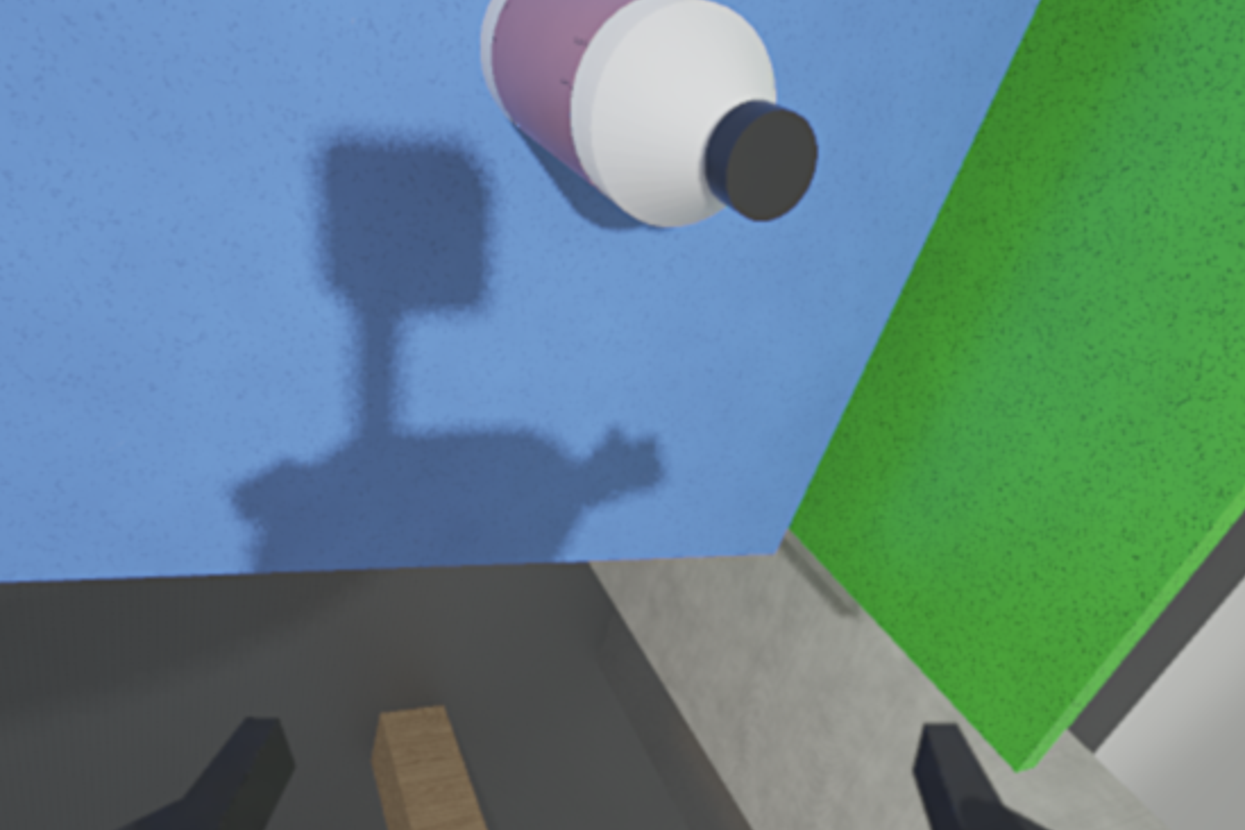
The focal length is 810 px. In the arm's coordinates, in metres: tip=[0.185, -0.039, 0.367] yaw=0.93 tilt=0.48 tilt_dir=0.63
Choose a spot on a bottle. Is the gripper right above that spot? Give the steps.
Bottle: at (647, 96)
Going straight down, the gripper lands at: (312, 170)
Gap right in the picture ~ 0.087 m
Gap up in the picture ~ 0.045 m
Picture right, in the arm's axes = (cos(yaw), sin(yaw)) = (cos(0.93), sin(0.93)) = (0.598, 0.802)
Picture up, in the arm's axes = (-sin(yaw), cos(yaw)) = (-0.802, 0.598)
Move = gap right * picture right + gap up * picture up = 0.087 * (0.598, 0.802) + 0.045 * (-0.802, 0.598) = (0.016, 0.097) m
New position = tip + move = (0.185, -0.039) + (0.016, 0.097) = (0.201, 0.058) m
Length of the move = sqrt(0.016**2 + 0.097**2) = 0.098 m
Lined up (within 0.02 m)? 0.098 >= 0.02, so no
